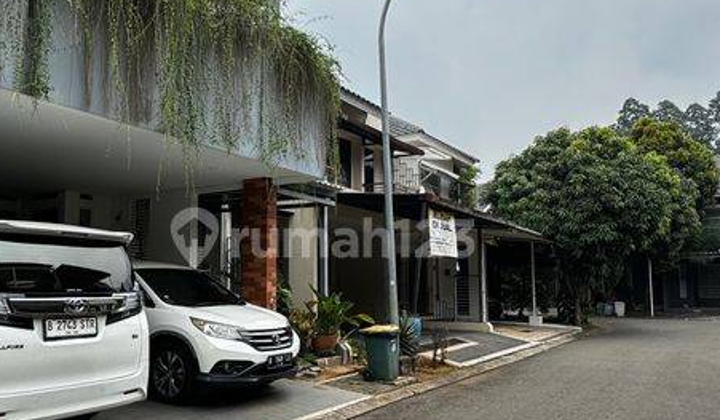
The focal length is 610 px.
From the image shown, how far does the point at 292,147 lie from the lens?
8.34 meters

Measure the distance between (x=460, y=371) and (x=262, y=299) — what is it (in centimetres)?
383

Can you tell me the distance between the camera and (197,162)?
7849 millimetres

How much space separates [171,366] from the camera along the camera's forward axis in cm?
689

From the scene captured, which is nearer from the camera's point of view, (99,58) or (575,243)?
(99,58)

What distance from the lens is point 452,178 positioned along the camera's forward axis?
21.9 metres

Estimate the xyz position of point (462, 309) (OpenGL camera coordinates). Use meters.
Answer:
(3.16, -3.11, -19.16)

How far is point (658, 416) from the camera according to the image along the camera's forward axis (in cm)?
733

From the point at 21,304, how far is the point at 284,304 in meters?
6.30

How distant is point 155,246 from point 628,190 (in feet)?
47.4

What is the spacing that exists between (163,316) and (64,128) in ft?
7.66

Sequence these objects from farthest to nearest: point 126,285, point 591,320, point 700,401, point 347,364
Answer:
point 591,320 > point 347,364 > point 700,401 > point 126,285

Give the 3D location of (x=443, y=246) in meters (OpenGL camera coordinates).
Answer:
(1.71, -0.78, -12.86)

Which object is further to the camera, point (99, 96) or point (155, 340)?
point (155, 340)

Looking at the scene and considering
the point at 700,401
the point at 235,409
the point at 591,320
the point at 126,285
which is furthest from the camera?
the point at 591,320

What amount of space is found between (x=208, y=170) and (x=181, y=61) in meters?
2.31

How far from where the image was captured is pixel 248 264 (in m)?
9.40

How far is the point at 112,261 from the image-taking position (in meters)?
5.17

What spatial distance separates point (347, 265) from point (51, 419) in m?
13.9

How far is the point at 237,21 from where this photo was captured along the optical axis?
7.13 metres

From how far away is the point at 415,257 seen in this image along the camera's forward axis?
18625mm

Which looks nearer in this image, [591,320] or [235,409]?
[235,409]

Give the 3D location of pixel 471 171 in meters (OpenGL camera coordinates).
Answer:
(4.47, 1.52, -25.09)
